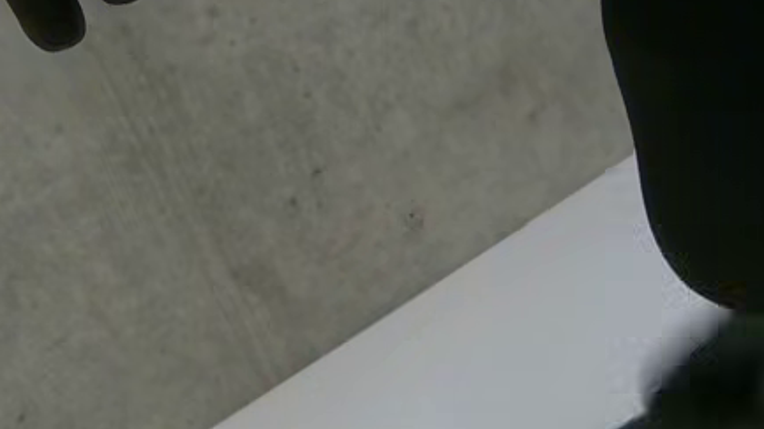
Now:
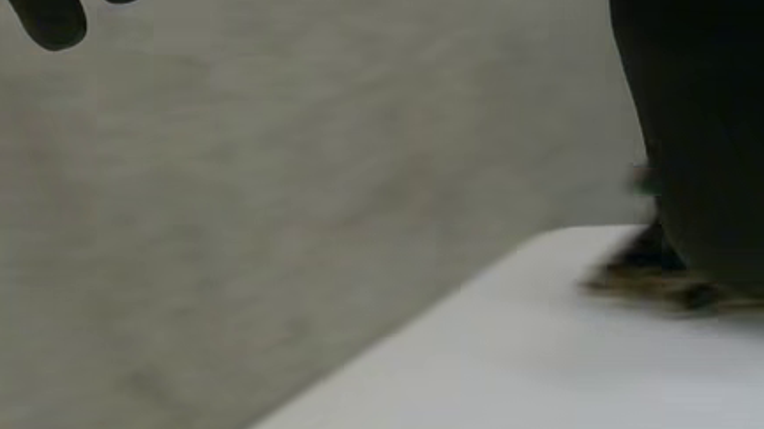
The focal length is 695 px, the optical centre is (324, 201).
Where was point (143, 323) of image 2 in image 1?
[247, 213]
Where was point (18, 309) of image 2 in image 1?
[119, 195]
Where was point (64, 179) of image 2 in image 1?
[159, 60]
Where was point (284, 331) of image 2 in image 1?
[396, 224]
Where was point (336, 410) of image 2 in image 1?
[455, 302]
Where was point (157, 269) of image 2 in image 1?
[259, 156]
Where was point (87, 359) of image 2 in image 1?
[191, 248]
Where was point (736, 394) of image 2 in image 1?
out of view
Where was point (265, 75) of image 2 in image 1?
out of view
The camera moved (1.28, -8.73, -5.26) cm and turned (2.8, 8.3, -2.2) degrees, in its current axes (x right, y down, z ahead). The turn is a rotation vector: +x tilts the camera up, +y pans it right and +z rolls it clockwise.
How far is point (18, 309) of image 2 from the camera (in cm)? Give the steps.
Match in image 1: (119, 195)
Lens distortion: small
Corrected for the turn = (119, 195) rotated by (-2.8, -8.3, 2.2) degrees = (3, 219)
Disparity in y = 219 − 309 = -90 px
Pixels from centre = 219 − 201 = 18 px
Depth = (focal length × move down − pixels from centre × move ahead) ÷ disparity = (695 × (-8.73) − 18 × (-5.26)) ÷ (-90) = (-6067.35 − (-94.68)) ÷ (-90) = -5972.67 ÷ (-90) = 66.4 cm
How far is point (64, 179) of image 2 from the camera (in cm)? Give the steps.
Match in image 1: (159, 60)
Lens distortion: small
Corrected for the turn = (159, 60) rotated by (-2.8, -8.3, 2.2) degrees = (55, 81)
Disparity in y = 81 − 179 = -98 px
Pixels from centre = 81 − 201 = -120 px
Depth = (focal length × move down − pixels from centre × move ahead) ÷ disparity = (695 × (-8.73) − (-120) × (-5.26)) ÷ (-98) = (-6067.35 − 631.2) ÷ (-98) = -6698.55 ÷ (-98) = 68.4 cm
